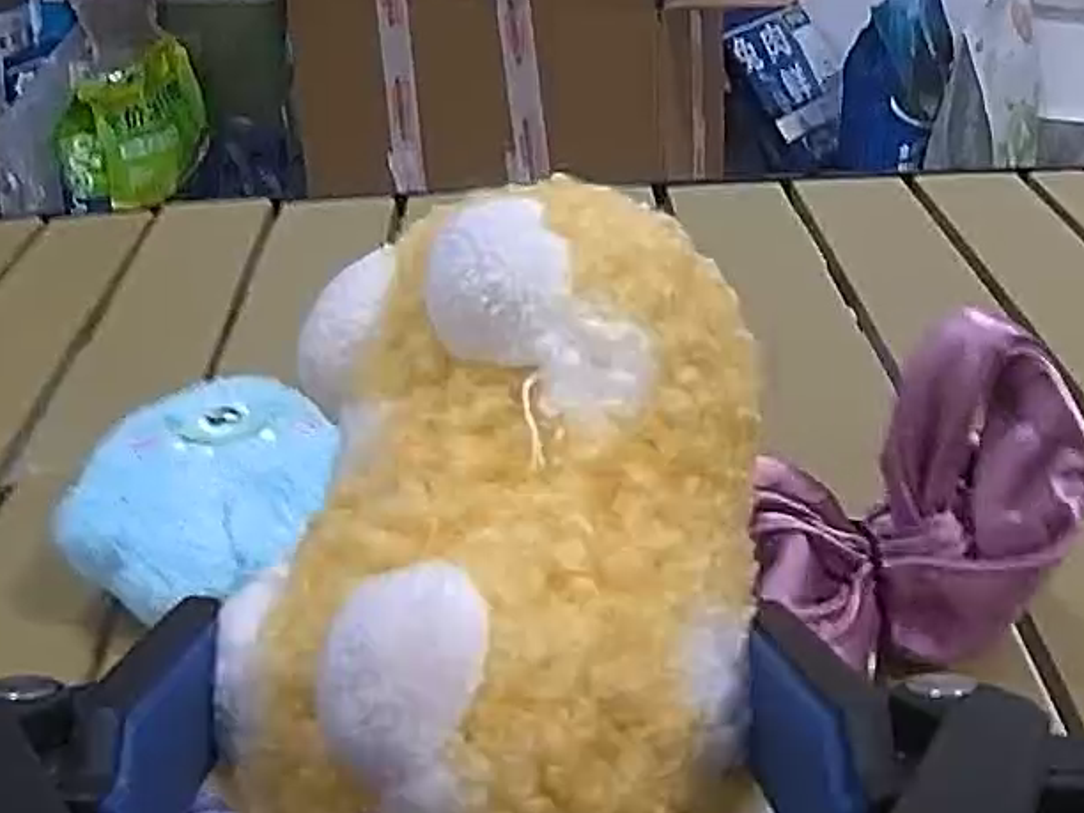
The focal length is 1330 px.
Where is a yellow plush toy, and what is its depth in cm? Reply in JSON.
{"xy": [514, 594], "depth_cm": 12.7}
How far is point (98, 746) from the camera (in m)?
0.102
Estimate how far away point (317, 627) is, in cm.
12.8
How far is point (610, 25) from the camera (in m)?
1.554
